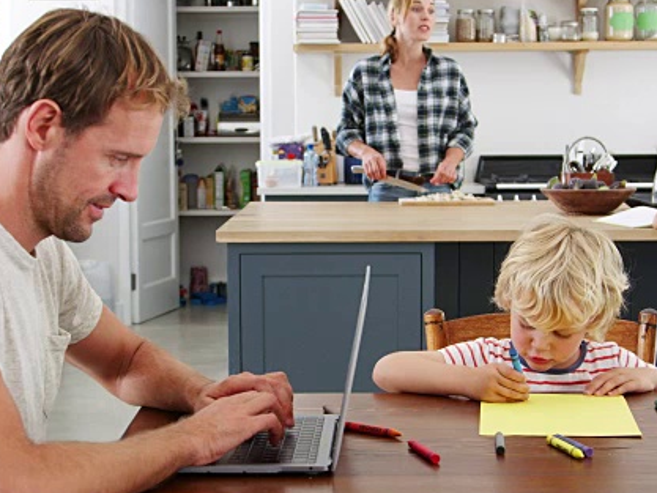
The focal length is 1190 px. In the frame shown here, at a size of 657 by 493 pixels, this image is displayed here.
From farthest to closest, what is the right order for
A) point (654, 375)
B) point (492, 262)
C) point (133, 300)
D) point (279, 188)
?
1. point (133, 300)
2. point (279, 188)
3. point (492, 262)
4. point (654, 375)

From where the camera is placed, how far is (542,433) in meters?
1.64

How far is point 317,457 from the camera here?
1513mm

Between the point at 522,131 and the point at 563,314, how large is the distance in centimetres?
476

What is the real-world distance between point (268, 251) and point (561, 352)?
68.5 inches

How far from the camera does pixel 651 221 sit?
3.69 m

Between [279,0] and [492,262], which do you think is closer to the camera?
[492,262]

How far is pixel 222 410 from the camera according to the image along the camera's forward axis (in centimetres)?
155

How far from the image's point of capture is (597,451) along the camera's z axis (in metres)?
1.56

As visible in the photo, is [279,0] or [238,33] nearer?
[279,0]

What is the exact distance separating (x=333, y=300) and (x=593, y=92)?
3.38 meters

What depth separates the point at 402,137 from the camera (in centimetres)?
513

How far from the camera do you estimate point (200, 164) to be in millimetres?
8399

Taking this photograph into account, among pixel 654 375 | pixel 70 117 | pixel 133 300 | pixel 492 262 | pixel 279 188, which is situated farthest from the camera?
pixel 133 300

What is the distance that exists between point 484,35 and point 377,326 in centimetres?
307

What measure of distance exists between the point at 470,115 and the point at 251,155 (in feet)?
11.2

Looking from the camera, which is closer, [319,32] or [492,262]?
[492,262]

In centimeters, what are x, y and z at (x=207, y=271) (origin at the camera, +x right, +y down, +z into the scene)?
(-85, 18, 835)

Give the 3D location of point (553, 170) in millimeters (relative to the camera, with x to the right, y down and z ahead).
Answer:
(1224, -411, 6427)

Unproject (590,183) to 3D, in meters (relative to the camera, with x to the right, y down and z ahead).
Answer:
(0.88, -0.21, 4.00)

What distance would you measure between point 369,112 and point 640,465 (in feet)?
12.2

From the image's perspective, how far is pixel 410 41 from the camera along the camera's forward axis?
4.96 meters

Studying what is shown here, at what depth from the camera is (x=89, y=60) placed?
1.48 metres
